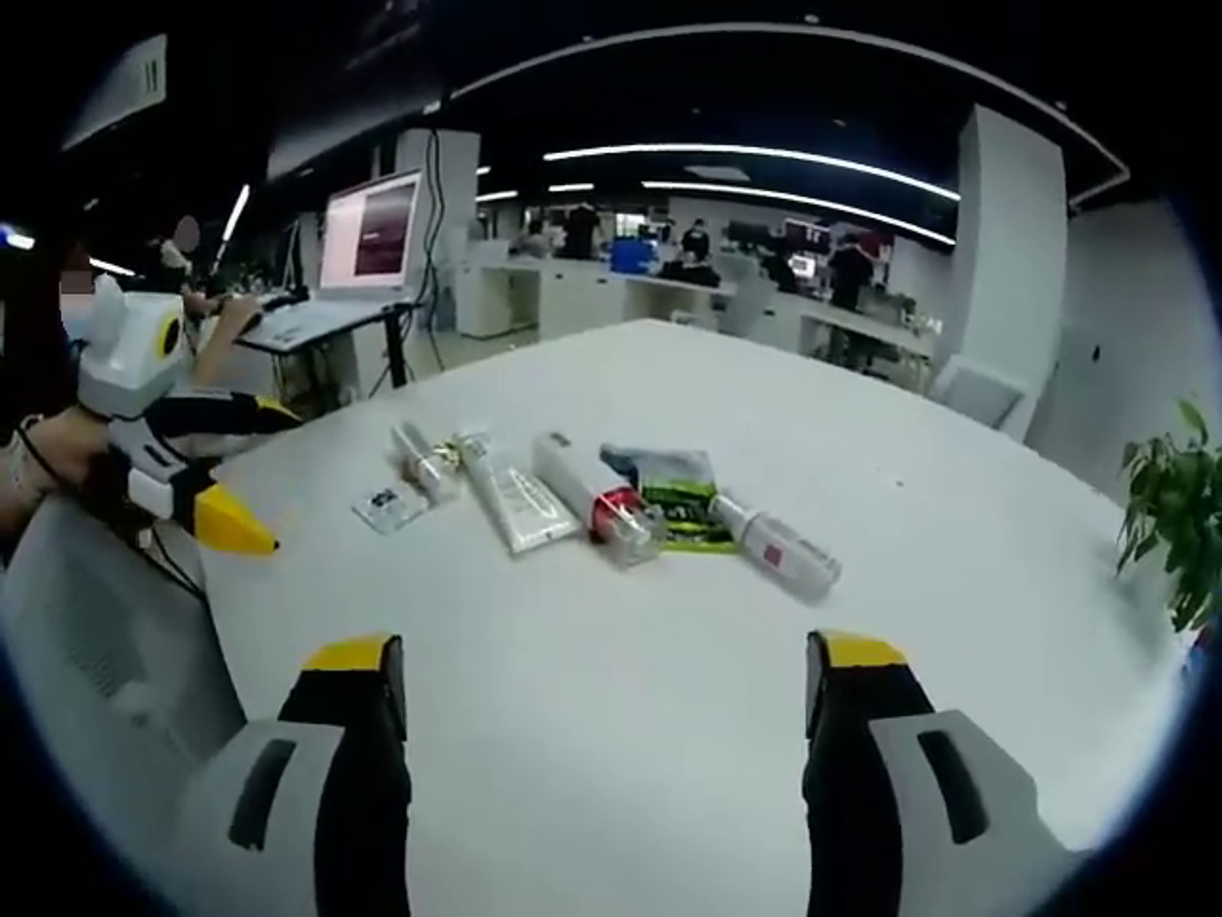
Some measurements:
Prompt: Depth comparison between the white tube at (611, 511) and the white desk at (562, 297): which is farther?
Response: The white desk

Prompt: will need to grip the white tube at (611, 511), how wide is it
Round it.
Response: ~4 centimetres

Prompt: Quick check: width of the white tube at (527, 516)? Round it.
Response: ~5 centimetres

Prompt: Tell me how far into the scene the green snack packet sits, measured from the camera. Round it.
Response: ~39 centimetres

